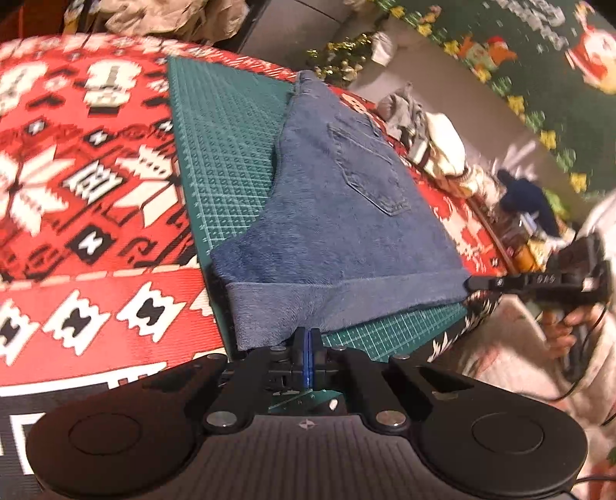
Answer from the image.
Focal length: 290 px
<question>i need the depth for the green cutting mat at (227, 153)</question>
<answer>Roughly 9.2 inches.</answer>
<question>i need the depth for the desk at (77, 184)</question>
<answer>Roughly 5.5 inches.</answer>
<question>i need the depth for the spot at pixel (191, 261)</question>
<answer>Roughly 6.6 inches.</answer>
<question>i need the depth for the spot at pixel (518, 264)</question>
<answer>Roughly 26.7 inches.</answer>
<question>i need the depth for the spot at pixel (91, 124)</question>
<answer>Roughly 6.6 inches.</answer>
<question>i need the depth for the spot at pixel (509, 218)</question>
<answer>Roughly 28.0 inches.</answer>
